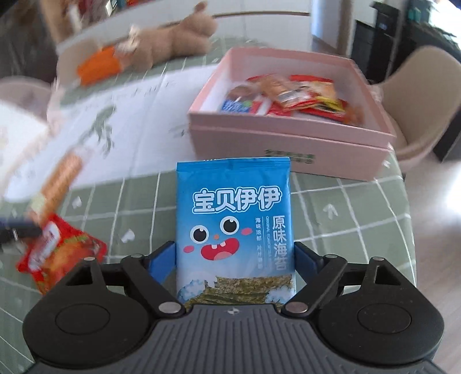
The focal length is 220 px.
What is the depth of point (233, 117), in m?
0.180
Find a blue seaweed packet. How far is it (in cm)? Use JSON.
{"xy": [235, 218], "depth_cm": 12.5}
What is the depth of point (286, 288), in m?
0.113
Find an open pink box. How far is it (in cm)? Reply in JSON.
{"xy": [288, 143], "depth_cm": 18.8}
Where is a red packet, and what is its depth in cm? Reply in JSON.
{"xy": [63, 253], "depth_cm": 17.6}
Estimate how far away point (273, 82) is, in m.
0.273
